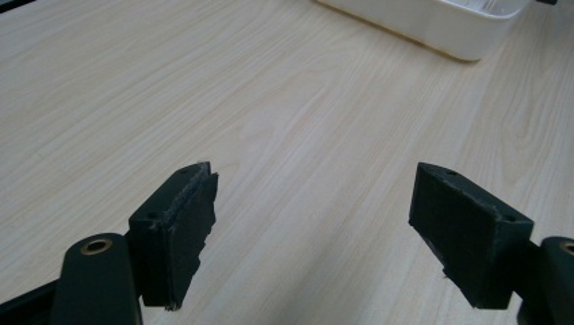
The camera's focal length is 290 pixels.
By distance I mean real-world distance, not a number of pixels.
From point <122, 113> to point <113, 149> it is 0.040 m.
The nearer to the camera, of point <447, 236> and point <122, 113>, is point <447, 236>.
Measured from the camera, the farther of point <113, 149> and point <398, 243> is point <113, 149>.
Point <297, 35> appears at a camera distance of 0.317 m.
